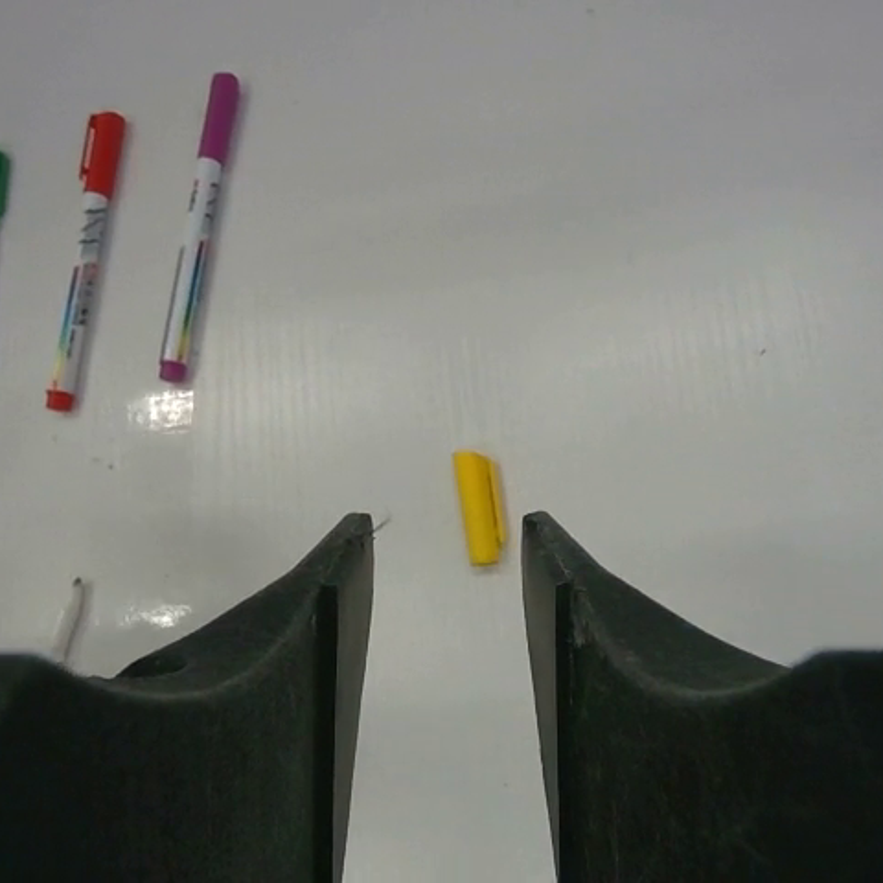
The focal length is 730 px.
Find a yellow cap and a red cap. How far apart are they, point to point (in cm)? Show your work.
Yellow cap: pixel (479, 482), depth ≈ 26.2 cm
Red cap: pixel (105, 127), depth ≈ 32.5 cm
Gap across the image ≈ 23.0 cm
Depth gap = 32.5 − 26.2 = 6.3 cm
Distance = √(gap across the image² + depth gap²) = √(23.0² + 6.3²) = 23.8 cm
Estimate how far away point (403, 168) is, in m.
0.303
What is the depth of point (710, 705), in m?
0.044
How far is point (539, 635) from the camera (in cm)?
11.9
